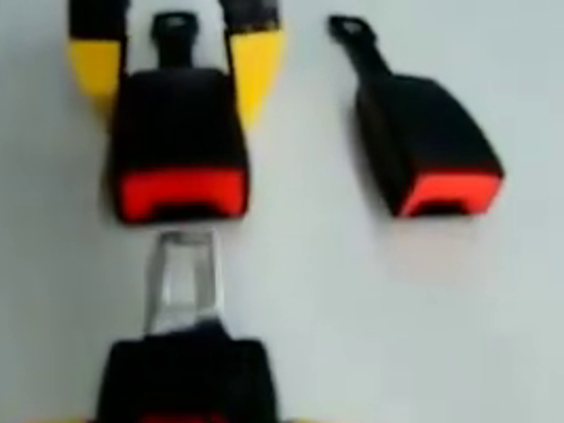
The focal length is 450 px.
Of the spot at pixel [286, 26] and the spot at pixel [292, 197], which lies nearer to the camera?
Answer:
the spot at pixel [292, 197]
Depth of the spot at pixel [138, 28] from the viewer?
Answer:
25.4 centimeters
How far apart are the spot at pixel [138, 28] and the spot at pixel [286, 26] in real space, point to point?
Answer:
9.4 centimeters
How far is the spot at pixel [370, 223] located from the spot at pixel [518, 233]?
Answer:
8.3 centimeters
